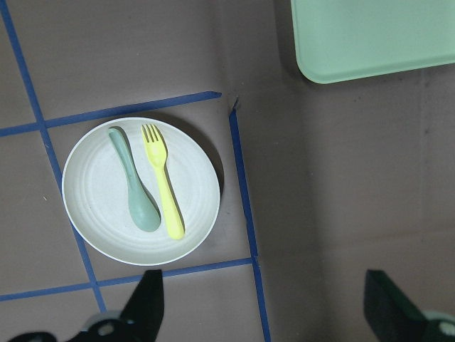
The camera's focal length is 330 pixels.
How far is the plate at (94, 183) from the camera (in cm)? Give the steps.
Physical span ≈ 19.9 cm
Opposite edges: (63, 172), (217, 210)
Span in the image = √((217 − 63)² + (210 − 172)²) = 159 px
Distance from the camera = focal length × physical span ÷ span in the image = 330 × 19.9 ÷ 159 = 41.3 cm
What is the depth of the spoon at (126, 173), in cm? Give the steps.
Physical span ≈ 14.9 cm
Opposite edges: (108, 130), (152, 231)
Span in the image = √((152 − 108)² + (231 − 130)²) = 110 px
Distance from the camera = focal length × physical span ÷ span in the image = 330 × 14.9 ÷ 110 = 44.7 cm
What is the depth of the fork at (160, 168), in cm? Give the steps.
Physical span ≈ 15.9 cm
Opposite edges: (149, 124), (178, 239)
Span in the image = √((178 − 149)² + (239 − 124)²) = 119 px
Distance from the camera = focal length × physical span ÷ span in the image = 330 × 15.9 ÷ 119 = 44.1 cm
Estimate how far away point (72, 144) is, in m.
0.43
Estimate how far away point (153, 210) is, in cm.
45.1
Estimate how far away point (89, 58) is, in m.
0.39
